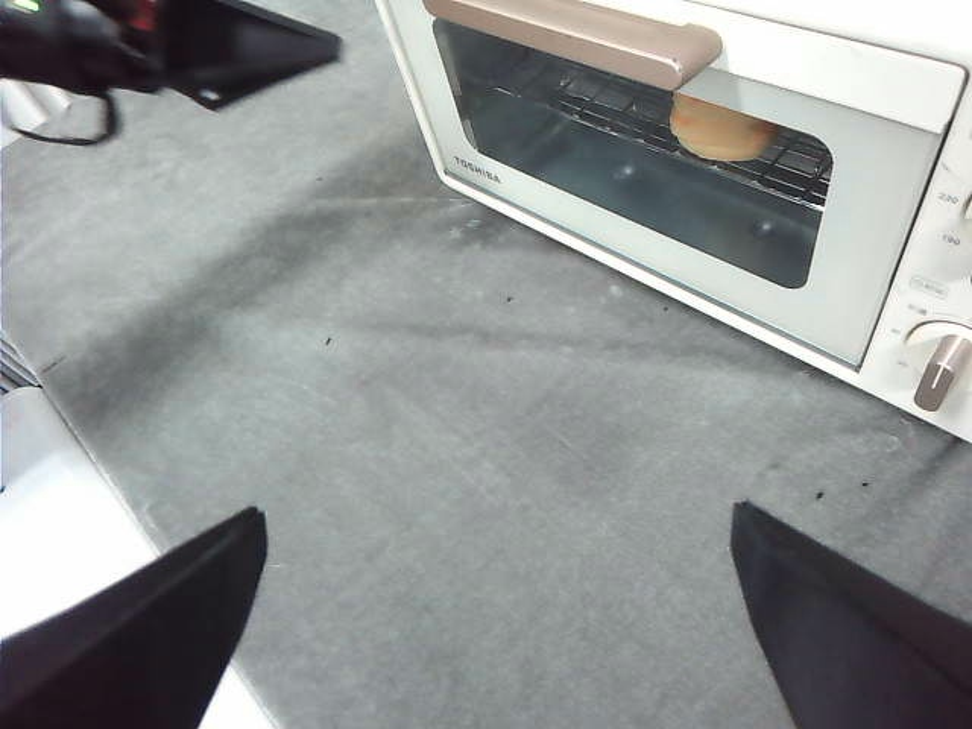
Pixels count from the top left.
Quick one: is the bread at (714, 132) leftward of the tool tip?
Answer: Nope.
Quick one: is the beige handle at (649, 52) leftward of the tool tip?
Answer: Nope.
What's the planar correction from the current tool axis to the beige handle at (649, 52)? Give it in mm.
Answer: right 53, up 86
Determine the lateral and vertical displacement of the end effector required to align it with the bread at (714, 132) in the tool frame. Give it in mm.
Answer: right 97, up 56
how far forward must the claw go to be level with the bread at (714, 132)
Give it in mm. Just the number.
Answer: 223
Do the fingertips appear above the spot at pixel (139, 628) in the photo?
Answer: Yep.
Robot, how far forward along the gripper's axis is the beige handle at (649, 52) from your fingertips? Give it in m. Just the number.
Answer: 0.161
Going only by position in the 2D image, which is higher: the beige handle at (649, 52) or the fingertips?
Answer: The beige handle at (649, 52).
